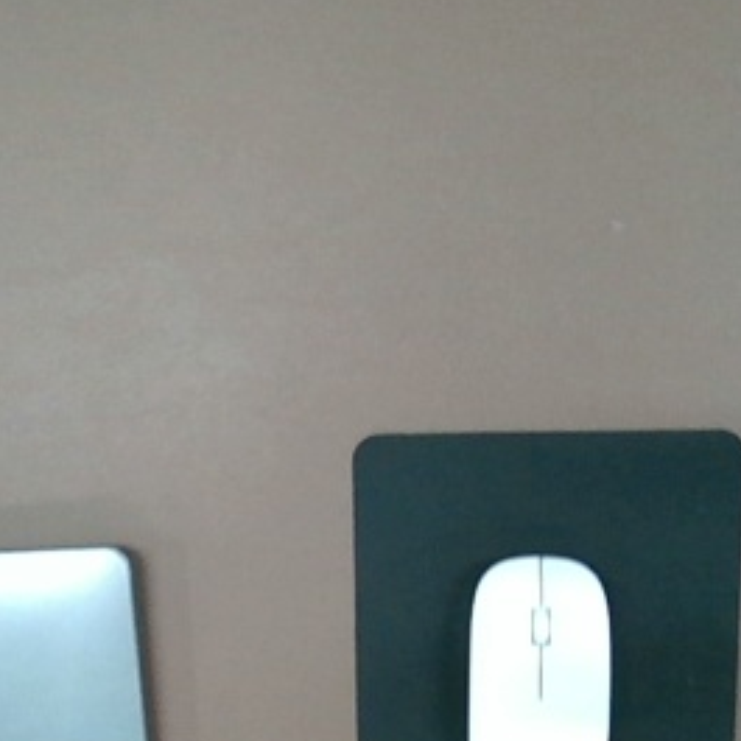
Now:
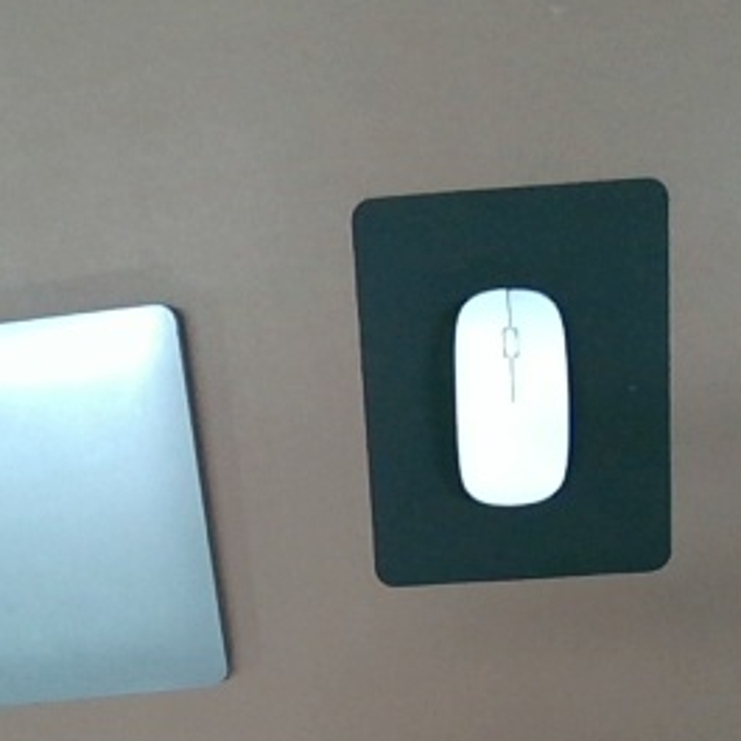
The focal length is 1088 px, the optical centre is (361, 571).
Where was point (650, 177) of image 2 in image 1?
[724, 429]
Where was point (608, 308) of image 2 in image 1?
[664, 587]
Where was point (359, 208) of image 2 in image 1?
[363, 445]
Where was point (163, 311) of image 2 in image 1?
[114, 556]
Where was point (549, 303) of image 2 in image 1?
[591, 576]
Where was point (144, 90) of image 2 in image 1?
[108, 293]
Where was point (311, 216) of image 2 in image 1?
[303, 452]
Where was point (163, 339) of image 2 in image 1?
[113, 590]
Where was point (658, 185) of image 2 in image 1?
[734, 440]
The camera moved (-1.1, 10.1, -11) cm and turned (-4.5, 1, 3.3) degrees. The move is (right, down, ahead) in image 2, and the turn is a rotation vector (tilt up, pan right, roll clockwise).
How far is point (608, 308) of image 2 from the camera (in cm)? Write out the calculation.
In image 1: (664, 587)
Lens distortion: small
Without the rotation = (664, 587) rotated by (4.5, -1, -3.3) degrees = (642, 485)
Shift in y = 485 − 308 = 177 px
Pixels from centre = 485 − 571 = -86 px
Depth = (focal length × move down − pixels from centre × move ahead) ÷ shift = (1088 × 10.1 − (-86) × (-11)) ÷ 177 = (10988.8 − 946) ÷ 177 = 10042.8 ÷ 177 = 56.7 cm
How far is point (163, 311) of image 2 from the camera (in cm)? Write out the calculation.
In image 1: (114, 556)
Lens distortion: small
Without the rotation = (114, 556) rotated by (4.5, -1, -3.3) degrees = (90, 485)
Shift in y = 485 − 311 = 174 px
Pixels from centre = 485 − 571 = -86 px
Depth = (focal length × move down − pixels from centre × move ahead) ÷ shift = (1088 × 10.1 − (-86) × (-11)) ÷ 174 = (10988.8 − 946) ÷ 174 = 10042.8 ÷ 174 = 57.7 cm
